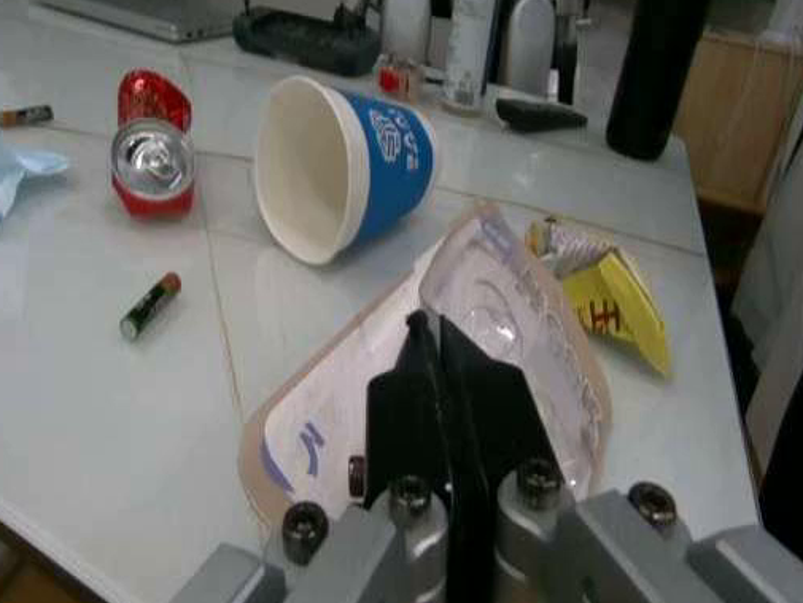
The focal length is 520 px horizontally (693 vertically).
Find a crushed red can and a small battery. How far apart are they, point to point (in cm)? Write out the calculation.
Crushed red can: pixel (148, 142), depth ≈ 34.8 cm
Small battery: pixel (150, 304), depth ≈ 26.5 cm
Difference across the image ≈ 9.5 cm
Depth difference = 34.8 - 26.5 = 8.3 cm
Straight-line distance = √(difference across the image² + depth difference²) = √(9.5² + 8.3²) = 12.6 cm
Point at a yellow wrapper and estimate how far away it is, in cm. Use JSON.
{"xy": [611, 291], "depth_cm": 29.3}
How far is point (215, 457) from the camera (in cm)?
21.2
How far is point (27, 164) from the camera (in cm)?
36.4
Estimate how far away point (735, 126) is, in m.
1.76
